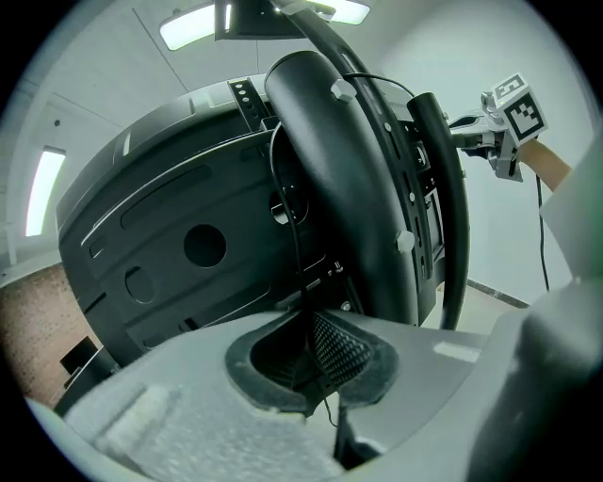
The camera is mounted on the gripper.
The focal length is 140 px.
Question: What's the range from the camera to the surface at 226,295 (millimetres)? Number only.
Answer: 90

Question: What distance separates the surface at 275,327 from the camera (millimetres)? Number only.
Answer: 77

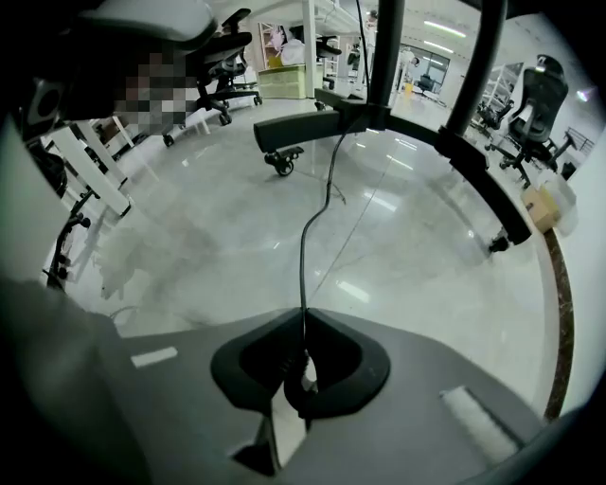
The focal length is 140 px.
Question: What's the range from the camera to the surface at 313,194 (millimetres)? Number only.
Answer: 259

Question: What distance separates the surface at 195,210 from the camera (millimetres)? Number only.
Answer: 250

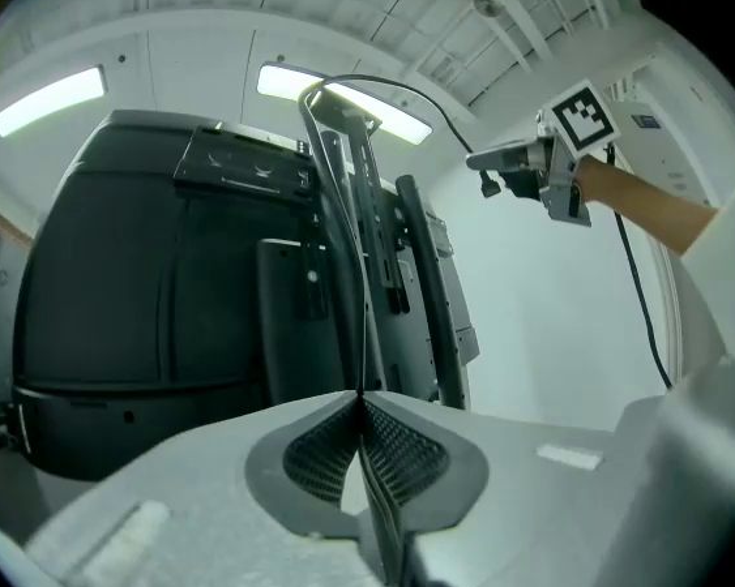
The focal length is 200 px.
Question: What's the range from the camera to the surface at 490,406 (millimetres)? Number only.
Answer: 1280

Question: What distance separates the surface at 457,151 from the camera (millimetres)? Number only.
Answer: 1464

